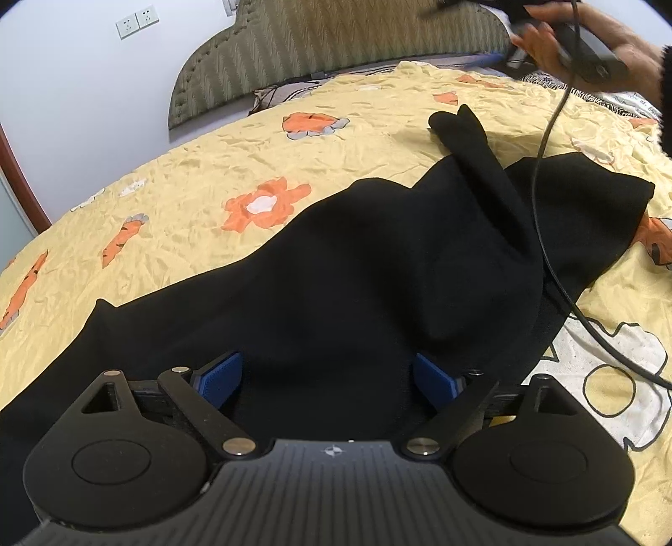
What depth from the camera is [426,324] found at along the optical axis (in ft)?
0.499

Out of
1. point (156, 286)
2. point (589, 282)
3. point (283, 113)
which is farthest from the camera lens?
point (283, 113)

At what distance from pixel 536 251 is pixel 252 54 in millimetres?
1333

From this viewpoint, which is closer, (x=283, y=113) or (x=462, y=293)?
(x=462, y=293)

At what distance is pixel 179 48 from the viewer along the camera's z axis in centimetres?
89.3

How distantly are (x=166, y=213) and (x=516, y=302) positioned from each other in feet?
1.251

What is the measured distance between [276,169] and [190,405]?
0.334 metres

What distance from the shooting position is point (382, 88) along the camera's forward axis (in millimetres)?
623

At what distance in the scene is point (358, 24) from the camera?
1.084m

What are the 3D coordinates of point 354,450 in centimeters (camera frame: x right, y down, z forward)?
(0.5, 3.7, 6.1)

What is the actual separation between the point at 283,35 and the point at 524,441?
1456mm

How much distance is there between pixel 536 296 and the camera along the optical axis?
0.499ft

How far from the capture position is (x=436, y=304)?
158mm

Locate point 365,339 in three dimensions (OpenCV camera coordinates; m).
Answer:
(0.017, 0.029, 0.155)

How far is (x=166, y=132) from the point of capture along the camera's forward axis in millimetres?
1083

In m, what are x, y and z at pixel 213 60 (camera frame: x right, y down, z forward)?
(-0.477, -0.896, 0.968)

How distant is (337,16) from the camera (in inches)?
40.32

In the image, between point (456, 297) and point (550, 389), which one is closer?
point (550, 389)

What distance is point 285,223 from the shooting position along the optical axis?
26.8 centimetres

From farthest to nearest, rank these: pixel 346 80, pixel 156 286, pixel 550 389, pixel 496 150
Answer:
pixel 346 80
pixel 496 150
pixel 156 286
pixel 550 389

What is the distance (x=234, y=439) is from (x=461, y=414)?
5.8 cm

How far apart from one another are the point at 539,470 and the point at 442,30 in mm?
1918

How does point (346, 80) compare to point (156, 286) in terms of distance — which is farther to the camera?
point (346, 80)
